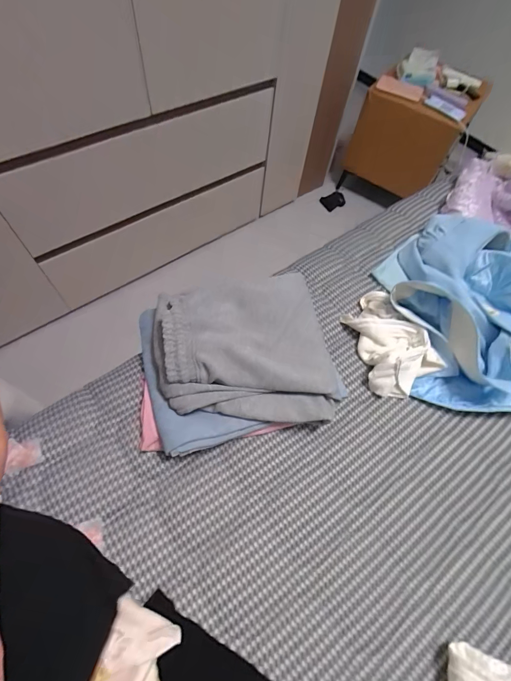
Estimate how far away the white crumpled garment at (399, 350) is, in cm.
66.5
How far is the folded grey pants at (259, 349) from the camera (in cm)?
57.4
